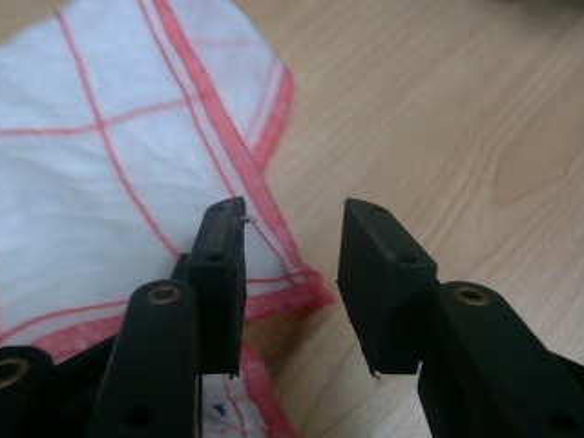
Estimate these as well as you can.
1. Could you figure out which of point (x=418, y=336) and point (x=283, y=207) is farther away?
point (x=283, y=207)
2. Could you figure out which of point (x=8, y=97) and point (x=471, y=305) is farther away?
point (x=8, y=97)
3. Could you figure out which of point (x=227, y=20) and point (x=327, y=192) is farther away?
point (x=227, y=20)
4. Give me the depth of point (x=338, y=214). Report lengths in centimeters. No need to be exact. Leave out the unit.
14
